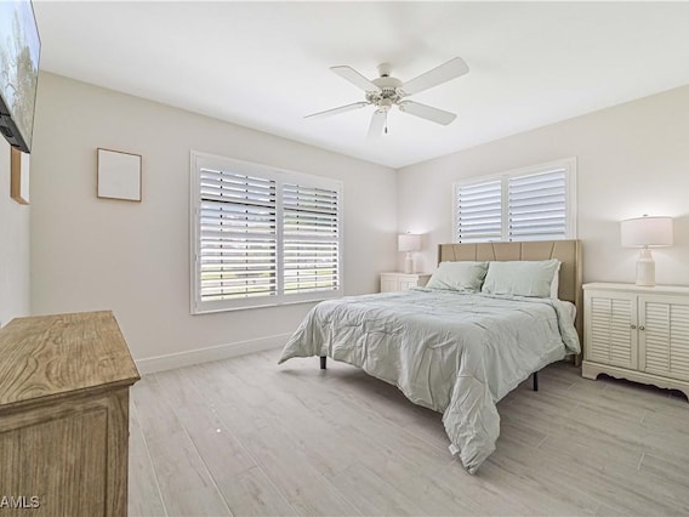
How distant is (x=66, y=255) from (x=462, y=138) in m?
4.40

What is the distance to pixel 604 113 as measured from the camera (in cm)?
336

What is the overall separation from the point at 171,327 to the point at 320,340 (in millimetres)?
1560

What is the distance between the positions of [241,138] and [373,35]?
212cm

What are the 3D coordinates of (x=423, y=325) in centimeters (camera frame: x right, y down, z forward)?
(54, 46, 221)

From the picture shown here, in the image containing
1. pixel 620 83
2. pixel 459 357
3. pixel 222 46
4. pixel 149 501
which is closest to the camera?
pixel 149 501

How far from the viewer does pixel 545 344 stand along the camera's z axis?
8.52 feet

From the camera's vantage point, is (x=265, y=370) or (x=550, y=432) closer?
(x=550, y=432)

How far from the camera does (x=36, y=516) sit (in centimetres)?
68

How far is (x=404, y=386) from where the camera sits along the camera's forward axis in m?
2.21

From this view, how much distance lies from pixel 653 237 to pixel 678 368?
106 centimetres

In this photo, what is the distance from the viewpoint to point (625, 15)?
206 cm

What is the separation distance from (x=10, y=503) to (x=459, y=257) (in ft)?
14.5

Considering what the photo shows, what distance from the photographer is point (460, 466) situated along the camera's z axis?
177 cm

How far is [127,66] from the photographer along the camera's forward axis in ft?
8.58

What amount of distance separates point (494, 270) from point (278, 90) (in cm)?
289

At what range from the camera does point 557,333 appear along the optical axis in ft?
9.17

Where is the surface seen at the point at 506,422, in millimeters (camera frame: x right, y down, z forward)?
(1109, 1127, 2234)

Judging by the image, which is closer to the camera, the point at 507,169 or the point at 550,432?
the point at 550,432

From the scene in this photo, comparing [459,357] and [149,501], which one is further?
[459,357]

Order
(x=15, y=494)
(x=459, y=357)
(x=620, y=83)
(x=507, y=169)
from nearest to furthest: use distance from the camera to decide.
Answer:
(x=15, y=494)
(x=459, y=357)
(x=620, y=83)
(x=507, y=169)

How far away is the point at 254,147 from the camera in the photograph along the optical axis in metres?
3.91

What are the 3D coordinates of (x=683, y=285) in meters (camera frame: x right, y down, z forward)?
(3.02, 0.24, 2.91)
